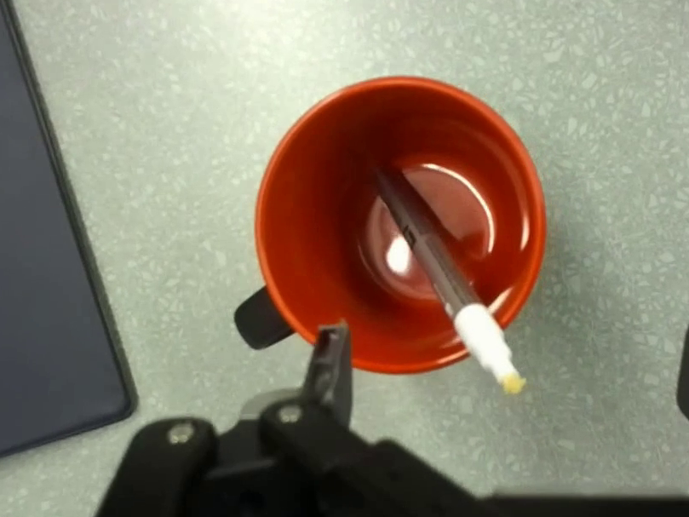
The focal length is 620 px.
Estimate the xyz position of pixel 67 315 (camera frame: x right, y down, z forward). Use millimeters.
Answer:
(-130, 27, 307)

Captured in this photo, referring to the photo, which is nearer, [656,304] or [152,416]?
[656,304]

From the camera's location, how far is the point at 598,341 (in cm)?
24.8

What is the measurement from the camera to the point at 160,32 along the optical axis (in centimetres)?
29.8

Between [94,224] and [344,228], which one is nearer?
[344,228]

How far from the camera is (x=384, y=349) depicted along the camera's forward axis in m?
0.19

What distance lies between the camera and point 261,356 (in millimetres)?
287

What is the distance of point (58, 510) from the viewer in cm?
31.9

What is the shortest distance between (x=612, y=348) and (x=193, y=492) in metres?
0.20

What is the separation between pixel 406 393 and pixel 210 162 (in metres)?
0.14

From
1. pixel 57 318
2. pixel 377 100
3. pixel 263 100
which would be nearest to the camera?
pixel 377 100

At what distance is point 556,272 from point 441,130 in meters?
0.08

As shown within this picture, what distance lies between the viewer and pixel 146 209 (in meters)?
0.30

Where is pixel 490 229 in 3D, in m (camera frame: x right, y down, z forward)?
(0.059, -0.012, 0.248)

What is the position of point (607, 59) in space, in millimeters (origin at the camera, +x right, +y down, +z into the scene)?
(106, -80, 245)

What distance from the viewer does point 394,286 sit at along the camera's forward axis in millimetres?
258

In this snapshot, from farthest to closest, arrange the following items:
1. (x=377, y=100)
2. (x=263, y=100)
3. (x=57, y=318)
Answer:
1. (x=57, y=318)
2. (x=263, y=100)
3. (x=377, y=100)

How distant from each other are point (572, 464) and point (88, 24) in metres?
0.30

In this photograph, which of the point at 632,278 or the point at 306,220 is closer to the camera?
the point at 306,220

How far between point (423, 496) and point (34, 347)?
0.902 ft

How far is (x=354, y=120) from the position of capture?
7.98 inches

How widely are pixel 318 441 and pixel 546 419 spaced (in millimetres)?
175

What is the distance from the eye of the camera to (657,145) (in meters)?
0.24
